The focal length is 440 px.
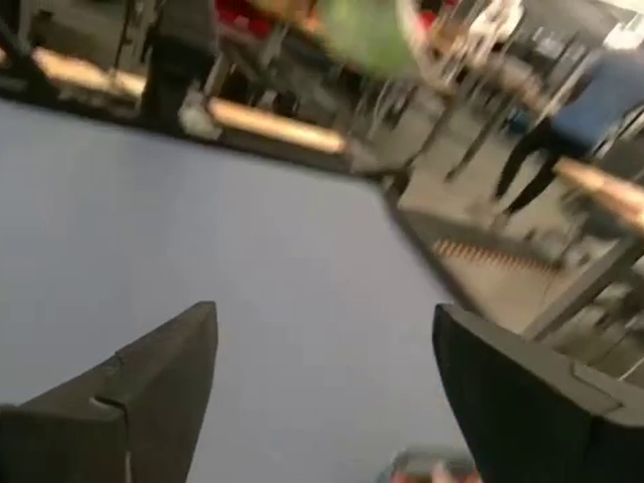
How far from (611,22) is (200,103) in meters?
4.070

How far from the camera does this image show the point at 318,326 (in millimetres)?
416

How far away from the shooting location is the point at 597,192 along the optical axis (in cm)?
178.6

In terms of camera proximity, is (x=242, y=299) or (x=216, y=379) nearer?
(x=216, y=379)

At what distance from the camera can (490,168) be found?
14.064ft

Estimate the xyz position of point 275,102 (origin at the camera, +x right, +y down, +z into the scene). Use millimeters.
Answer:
(-244, -716, 2233)

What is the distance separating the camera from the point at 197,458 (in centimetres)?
26.6

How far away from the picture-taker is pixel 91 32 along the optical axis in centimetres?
256.6

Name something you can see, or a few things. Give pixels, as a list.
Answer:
- held candy (370,32)

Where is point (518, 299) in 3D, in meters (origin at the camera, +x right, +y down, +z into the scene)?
(1.169, 0.350, 2.708)

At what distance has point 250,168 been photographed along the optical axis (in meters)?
0.601

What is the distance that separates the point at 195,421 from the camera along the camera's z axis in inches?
3.39

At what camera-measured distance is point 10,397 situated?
0.238 m

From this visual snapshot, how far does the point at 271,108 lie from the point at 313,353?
203.5 centimetres

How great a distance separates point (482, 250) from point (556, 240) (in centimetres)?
124.5

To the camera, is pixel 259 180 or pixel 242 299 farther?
pixel 259 180

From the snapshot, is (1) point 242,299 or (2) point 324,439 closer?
(2) point 324,439

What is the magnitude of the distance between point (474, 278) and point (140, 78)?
7.827 ft
